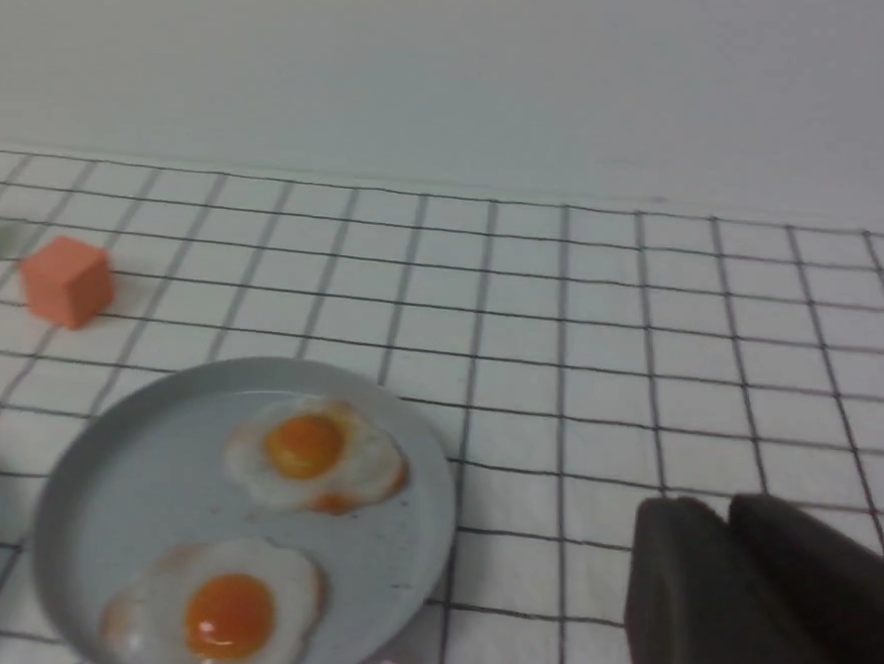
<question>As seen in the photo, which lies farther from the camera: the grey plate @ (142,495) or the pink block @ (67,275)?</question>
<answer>pink block</answer>
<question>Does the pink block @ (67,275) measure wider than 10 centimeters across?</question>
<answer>No.</answer>
